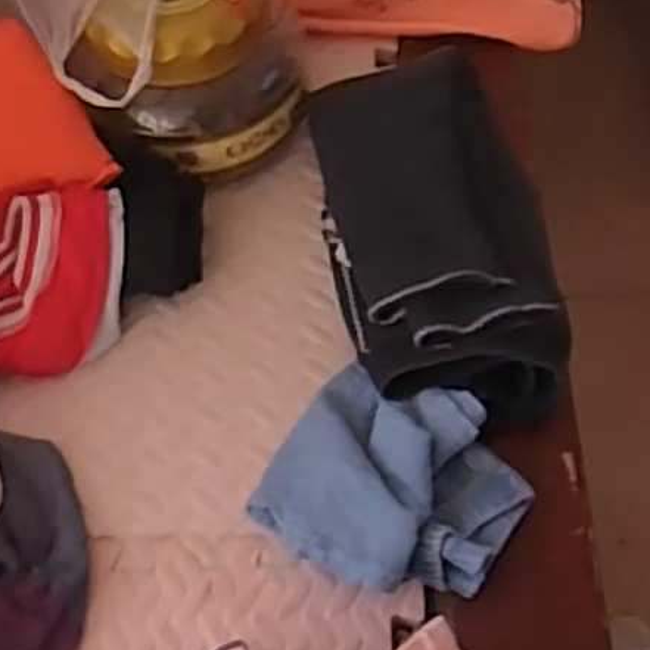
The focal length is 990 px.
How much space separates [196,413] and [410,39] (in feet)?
1.386

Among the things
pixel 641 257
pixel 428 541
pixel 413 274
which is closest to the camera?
pixel 428 541

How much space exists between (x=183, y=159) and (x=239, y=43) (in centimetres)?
10.1

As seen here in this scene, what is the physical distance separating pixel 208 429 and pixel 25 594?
0.545 feet

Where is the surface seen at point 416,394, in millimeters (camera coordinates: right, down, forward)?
(62, 47, 674)

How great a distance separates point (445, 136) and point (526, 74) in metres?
0.901

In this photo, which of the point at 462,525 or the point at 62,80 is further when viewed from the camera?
the point at 62,80

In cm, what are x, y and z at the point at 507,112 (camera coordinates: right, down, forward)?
(29.7, -34.5, 159.7)

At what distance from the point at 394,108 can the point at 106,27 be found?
223mm

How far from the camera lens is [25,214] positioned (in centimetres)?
72.7

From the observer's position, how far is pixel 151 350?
2.510ft

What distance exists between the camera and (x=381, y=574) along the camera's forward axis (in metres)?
0.608

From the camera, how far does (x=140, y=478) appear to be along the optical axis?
2.308 ft

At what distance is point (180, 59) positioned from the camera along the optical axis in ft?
2.442

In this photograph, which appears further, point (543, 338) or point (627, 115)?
point (627, 115)

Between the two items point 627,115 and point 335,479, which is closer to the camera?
point 335,479

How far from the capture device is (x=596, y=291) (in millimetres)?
1577

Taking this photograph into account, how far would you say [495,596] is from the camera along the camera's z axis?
0.638 meters

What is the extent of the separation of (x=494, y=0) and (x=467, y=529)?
50.2 centimetres

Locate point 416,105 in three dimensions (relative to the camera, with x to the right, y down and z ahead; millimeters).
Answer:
(71, -171, 769)

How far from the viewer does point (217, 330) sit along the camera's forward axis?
2.531ft

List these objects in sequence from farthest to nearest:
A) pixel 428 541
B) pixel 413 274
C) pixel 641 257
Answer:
pixel 641 257 → pixel 413 274 → pixel 428 541

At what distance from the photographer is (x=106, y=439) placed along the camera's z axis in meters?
0.724
